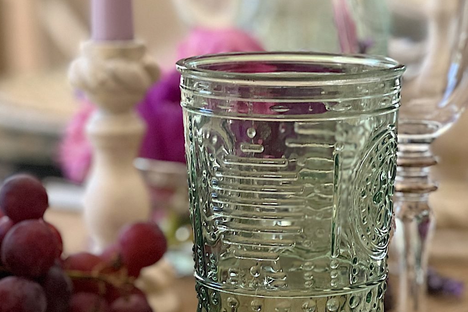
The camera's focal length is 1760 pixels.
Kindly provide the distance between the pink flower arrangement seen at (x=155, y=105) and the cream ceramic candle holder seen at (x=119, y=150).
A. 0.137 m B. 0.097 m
B

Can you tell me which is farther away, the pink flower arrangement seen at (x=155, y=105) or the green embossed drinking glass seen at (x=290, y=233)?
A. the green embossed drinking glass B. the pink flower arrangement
B

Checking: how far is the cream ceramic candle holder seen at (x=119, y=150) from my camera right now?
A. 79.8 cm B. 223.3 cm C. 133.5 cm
A

